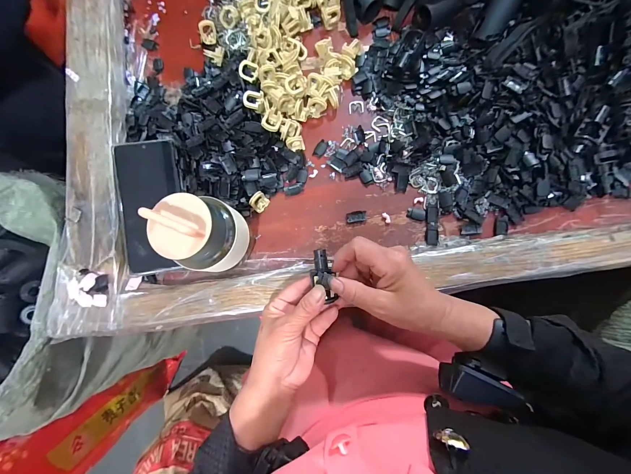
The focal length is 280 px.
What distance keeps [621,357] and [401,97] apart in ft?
1.08

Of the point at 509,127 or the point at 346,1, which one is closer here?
the point at 509,127

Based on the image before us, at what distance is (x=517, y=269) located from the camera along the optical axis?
0.31 m

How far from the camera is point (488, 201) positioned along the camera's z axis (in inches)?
13.07

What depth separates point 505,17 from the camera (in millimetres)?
317

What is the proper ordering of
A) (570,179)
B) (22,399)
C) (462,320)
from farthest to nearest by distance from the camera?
(22,399), (570,179), (462,320)

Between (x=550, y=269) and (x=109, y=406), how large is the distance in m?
0.96

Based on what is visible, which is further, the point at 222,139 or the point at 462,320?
the point at 222,139

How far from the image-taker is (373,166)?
0.35 metres

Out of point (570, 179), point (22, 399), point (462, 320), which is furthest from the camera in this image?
point (22, 399)

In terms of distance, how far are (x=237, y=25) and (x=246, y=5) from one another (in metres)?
0.03

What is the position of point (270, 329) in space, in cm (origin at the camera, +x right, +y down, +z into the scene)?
(-4.2, 8.7, 26.6)

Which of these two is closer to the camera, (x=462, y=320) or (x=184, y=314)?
(x=462, y=320)

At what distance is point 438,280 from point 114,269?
382mm

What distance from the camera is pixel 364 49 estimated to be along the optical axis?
1.241ft

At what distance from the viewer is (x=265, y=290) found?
13.05 inches

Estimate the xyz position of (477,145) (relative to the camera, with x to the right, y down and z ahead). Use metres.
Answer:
(0.192, -0.108, 0.334)

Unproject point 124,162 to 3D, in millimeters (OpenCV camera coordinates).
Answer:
(-236, -92, 350)

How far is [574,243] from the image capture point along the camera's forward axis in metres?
0.30

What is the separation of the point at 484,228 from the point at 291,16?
36.1cm

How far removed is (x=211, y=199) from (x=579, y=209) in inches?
16.16

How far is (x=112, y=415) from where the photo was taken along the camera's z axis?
0.71 m

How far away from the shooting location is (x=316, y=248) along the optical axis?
1.147ft
